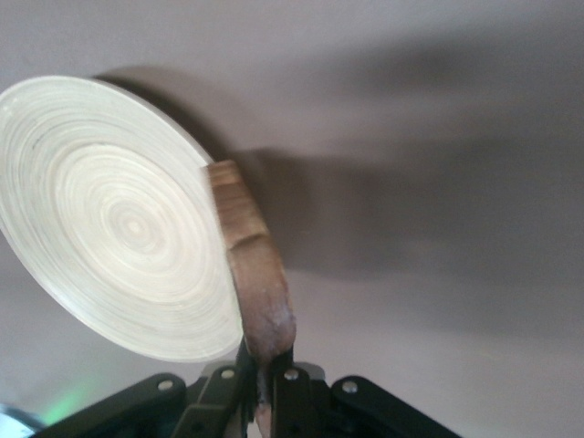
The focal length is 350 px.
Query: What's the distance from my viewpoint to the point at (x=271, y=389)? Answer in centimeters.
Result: 12.5
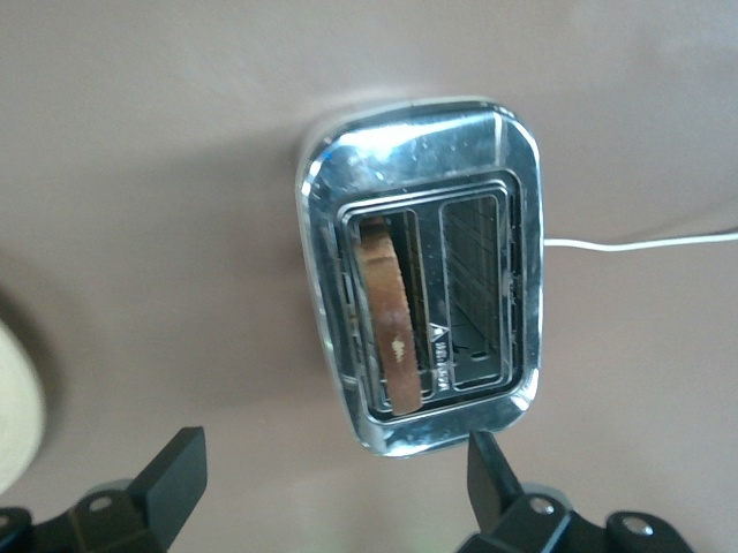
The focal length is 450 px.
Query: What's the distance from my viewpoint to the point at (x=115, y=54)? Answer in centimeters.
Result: 37.4
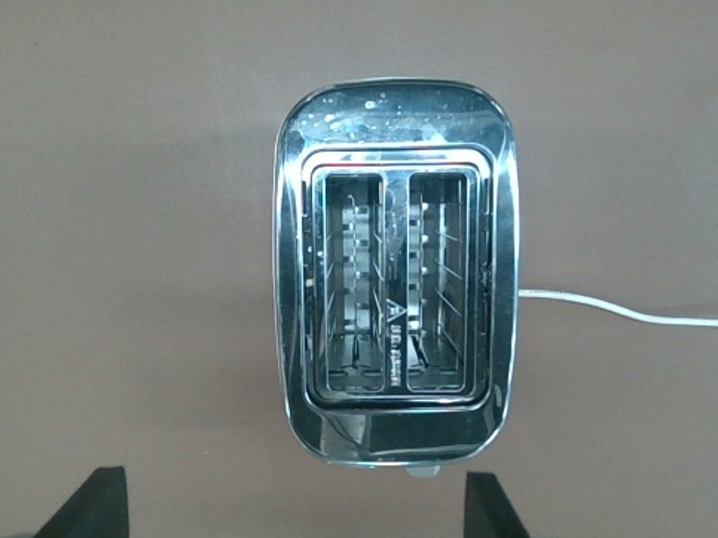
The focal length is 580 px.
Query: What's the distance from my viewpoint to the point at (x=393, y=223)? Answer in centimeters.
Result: 36.3
